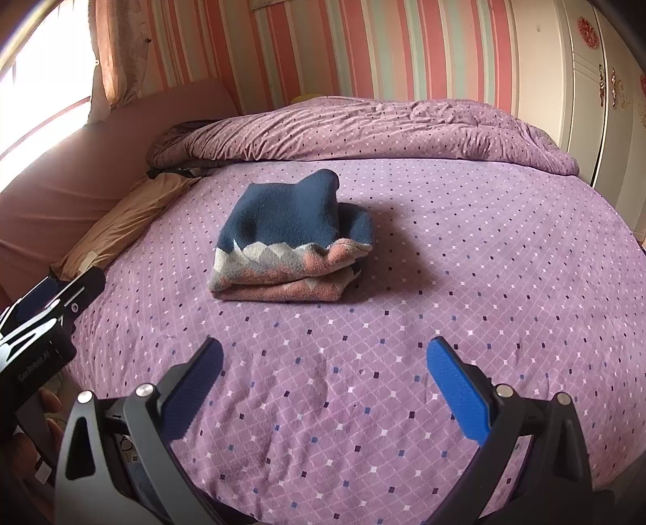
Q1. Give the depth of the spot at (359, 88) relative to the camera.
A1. I'd say 141.6 centimeters.

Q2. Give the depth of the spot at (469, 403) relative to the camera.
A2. I'd say 6.8 centimeters.

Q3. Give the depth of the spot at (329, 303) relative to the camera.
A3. I'd say 38.7 centimeters.

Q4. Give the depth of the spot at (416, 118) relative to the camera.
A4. I'd say 82.4 centimeters.

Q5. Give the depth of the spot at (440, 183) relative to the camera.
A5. I'd say 64.2 centimeters.

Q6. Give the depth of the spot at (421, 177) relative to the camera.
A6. I'd say 67.9 centimeters.

